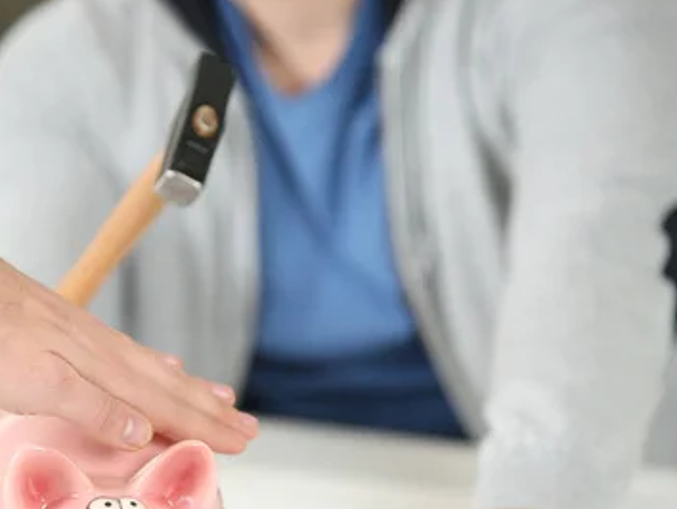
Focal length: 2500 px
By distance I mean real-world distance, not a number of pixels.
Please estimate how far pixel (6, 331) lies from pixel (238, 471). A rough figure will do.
Approx. 0.5m.
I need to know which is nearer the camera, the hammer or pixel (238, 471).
The hammer.
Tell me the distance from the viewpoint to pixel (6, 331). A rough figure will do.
Approx. 1.4m.
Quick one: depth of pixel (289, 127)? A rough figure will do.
Approx. 2.1m.
